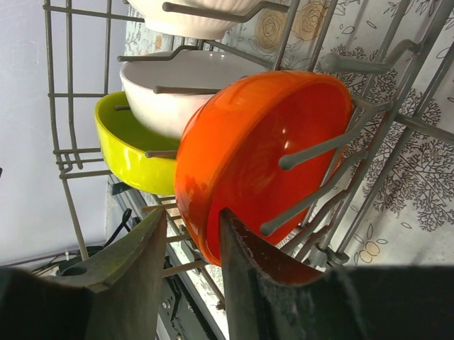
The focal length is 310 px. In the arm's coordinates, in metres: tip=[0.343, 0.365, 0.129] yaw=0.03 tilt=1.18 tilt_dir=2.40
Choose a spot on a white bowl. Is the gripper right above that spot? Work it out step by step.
White bowl: at (200, 69)
Going straight down, the gripper lands at: (300, 192)
Error right in the picture: about -0.084 m
Error up in the picture: about 0.082 m
Picture right, in the arm's axes = (cos(yaw), sin(yaw)) = (cos(0.03), sin(0.03)) = (1.000, 0.030)
Picture up, in the arm's axes = (-sin(yaw), cos(yaw)) = (-0.030, 1.000)
Move = error right * picture right + error up * picture up = -0.084 * (1.000, 0.030) + 0.082 * (-0.030, 1.000) = (-0.086, 0.079) m
Target = tip + move = (0.343, 0.365) + (-0.086, 0.079) = (0.257, 0.444) m
Length of the move = sqrt((-0.086)^2 + 0.079^2) = 0.117 m
Lined up (within 0.02 m)? 0.117 >= 0.02, so no
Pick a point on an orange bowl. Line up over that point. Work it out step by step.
Orange bowl: at (294, 122)
Going straight down, the gripper lands at: (300, 192)
Error right in the picture: about 0.007 m
Error up in the picture: about 0.042 m
Picture right, in the arm's axes = (cos(yaw), sin(yaw)) = (cos(0.03), sin(0.03)) = (1.000, 0.030)
Picture up, in the arm's axes = (-sin(yaw), cos(yaw)) = (-0.030, 1.000)
Move = error right * picture right + error up * picture up = 0.007 * (1.000, 0.030) + 0.042 * (-0.030, 1.000) = (0.006, 0.042) m
Target = tip + move = (0.343, 0.365) + (0.006, 0.042) = (0.349, 0.407) m
Length of the move = sqrt(0.006^2 + 0.042^2) = 0.042 m
Lined up already (within 0.02 m)? 0.042 >= 0.02, so no
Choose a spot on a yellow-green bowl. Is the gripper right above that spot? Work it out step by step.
Yellow-green bowl: at (127, 139)
Going straight down, the gripper lands at: (300, 192)
Error right in the picture: about -0.084 m
Error up in the picture: about 0.030 m
Picture right, in the arm's axes = (cos(yaw), sin(yaw)) = (cos(0.03), sin(0.03)) = (1.000, 0.030)
Picture up, in the arm's axes = (-sin(yaw), cos(yaw)) = (-0.030, 1.000)
Move = error right * picture right + error up * picture up = -0.084 * (1.000, 0.030) + 0.030 * (-0.030, 1.000) = (-0.085, 0.027) m
Target = tip + move = (0.343, 0.365) + (-0.085, 0.027) = (0.258, 0.392) m
Length of the move = sqrt((-0.085)^2 + 0.027^2) = 0.089 m
Lined up (within 0.02 m)? 0.089 >= 0.02, so no
